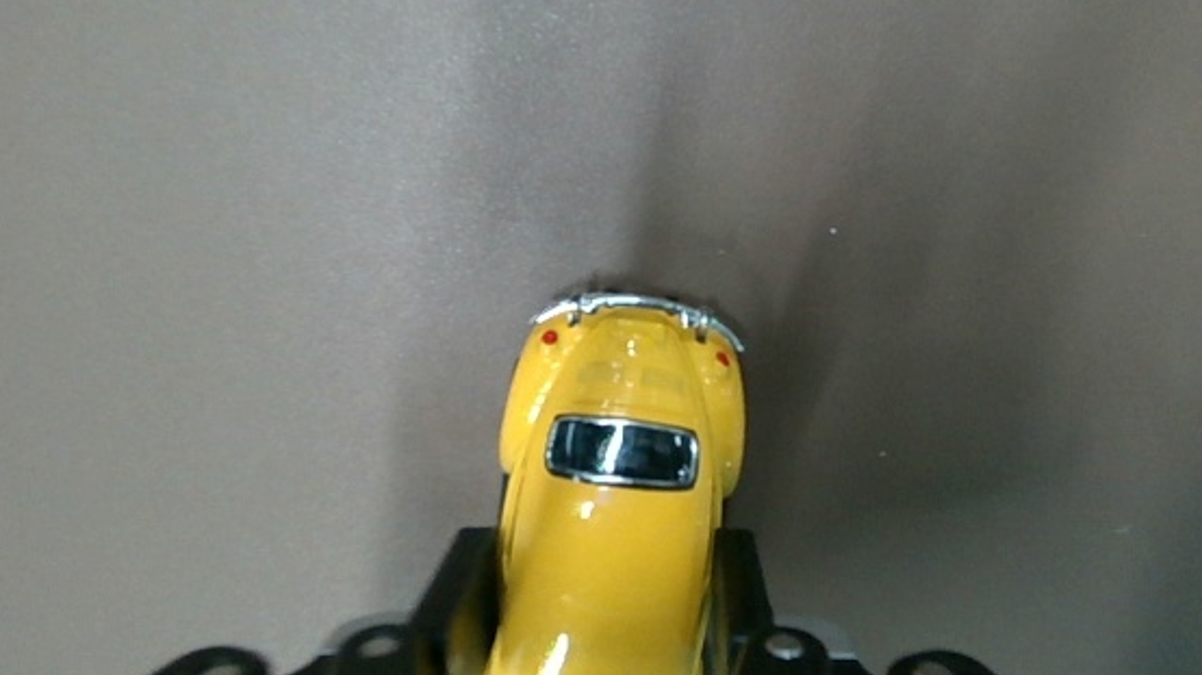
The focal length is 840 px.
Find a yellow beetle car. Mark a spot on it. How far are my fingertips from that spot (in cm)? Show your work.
Where the fingertips would meet: pixel (604, 576), depth ~ 16.4 cm
Yellow beetle car: pixel (623, 422), depth ~ 14.5 cm
Forward = object depth - fingertip depth = 14.5 - 16.4 = -1.9 cm
Right of the fingertips ~ 0.5 cm
Down from the fingertips ~ -3.4 cm
Straight-line distance = sqrt(forward**2 + right**2 + down**2) = sqrt((-1.9)**2 + 0.5**2 + (-3.4)**2) = 3.9 cm
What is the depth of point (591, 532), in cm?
14.0
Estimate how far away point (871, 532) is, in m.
0.184
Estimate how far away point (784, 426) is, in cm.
17.9
